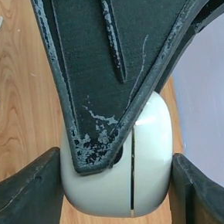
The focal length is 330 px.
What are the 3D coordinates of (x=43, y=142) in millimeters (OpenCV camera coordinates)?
(-95, 43, 470)

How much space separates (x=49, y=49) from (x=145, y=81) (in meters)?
0.036

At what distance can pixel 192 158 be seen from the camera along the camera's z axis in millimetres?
633

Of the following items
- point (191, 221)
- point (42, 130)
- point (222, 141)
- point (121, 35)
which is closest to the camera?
point (191, 221)

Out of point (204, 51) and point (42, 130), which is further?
point (204, 51)

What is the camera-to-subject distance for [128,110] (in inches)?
4.68

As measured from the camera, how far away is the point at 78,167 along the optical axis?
122 mm

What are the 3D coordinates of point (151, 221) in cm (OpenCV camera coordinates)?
(6.8, 19.0, 56.9)

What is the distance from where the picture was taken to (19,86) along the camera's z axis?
0.462m

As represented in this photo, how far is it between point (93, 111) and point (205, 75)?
51.7 centimetres

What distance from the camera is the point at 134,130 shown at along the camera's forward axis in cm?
12.4

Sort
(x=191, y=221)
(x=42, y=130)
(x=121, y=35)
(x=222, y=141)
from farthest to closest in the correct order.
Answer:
(x=222, y=141) > (x=42, y=130) > (x=121, y=35) > (x=191, y=221)

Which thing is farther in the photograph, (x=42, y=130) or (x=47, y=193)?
(x=42, y=130)

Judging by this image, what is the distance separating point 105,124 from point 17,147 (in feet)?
1.150

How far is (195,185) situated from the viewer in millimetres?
99

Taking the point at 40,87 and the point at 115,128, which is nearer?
the point at 115,128

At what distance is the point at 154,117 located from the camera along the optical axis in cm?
12.6

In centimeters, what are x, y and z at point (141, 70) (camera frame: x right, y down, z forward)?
(1.1, -1.5, 11.9)

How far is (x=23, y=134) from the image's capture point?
0.455m

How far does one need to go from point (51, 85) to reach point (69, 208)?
0.590ft

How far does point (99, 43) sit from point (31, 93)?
36.6 cm

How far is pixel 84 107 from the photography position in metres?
0.122
